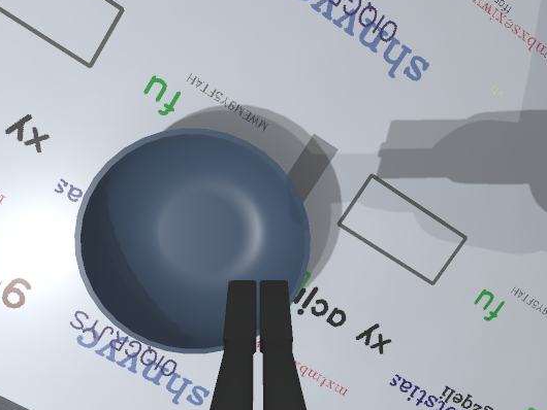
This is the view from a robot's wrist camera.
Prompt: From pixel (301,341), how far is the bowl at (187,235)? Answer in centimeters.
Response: Just about 10.1cm.

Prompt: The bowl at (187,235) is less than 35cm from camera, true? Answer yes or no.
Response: yes

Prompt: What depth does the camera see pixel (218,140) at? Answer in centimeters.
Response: The depth is 22.2cm.

